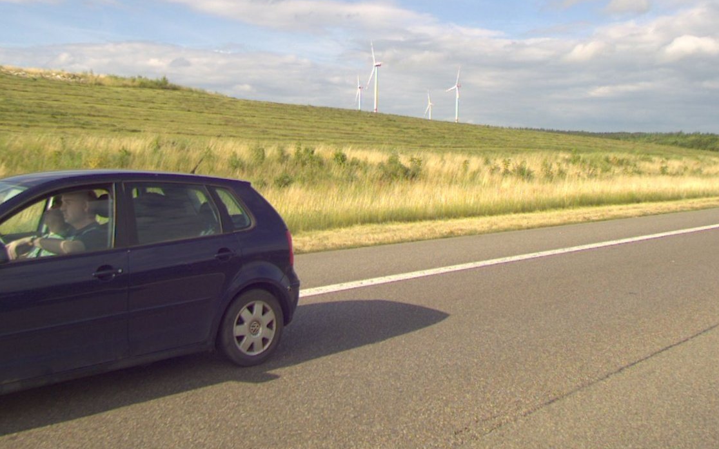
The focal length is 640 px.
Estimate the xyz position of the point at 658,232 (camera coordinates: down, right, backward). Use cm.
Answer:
(15, 663, -1492)

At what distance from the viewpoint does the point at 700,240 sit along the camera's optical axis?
528 inches

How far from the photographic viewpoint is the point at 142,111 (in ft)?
163

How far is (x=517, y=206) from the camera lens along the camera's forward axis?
21.9 meters

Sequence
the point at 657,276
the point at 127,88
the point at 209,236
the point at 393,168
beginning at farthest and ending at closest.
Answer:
the point at 127,88, the point at 393,168, the point at 657,276, the point at 209,236

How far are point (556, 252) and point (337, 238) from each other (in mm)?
3964

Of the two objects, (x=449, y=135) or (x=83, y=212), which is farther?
(x=449, y=135)

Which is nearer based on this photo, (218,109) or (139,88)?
(218,109)

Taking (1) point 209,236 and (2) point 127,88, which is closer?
(1) point 209,236

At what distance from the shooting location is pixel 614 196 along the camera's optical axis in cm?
2687

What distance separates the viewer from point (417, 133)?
7189cm

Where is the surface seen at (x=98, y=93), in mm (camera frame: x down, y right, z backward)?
(-11980, -24844, -58492)

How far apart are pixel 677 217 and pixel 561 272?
12760 millimetres

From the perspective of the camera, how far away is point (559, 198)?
2394cm

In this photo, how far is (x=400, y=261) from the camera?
10094 millimetres

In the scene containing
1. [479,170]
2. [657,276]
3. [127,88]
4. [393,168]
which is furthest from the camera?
[127,88]

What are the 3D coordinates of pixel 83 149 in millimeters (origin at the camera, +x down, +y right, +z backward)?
(-3250, -12517, -27985)

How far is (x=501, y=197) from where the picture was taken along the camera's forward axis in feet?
71.1

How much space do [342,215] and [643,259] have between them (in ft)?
25.4

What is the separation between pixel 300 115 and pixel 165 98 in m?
14.2

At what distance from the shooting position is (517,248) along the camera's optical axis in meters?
11.9

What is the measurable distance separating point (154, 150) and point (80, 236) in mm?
27678

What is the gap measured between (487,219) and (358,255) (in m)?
8.43
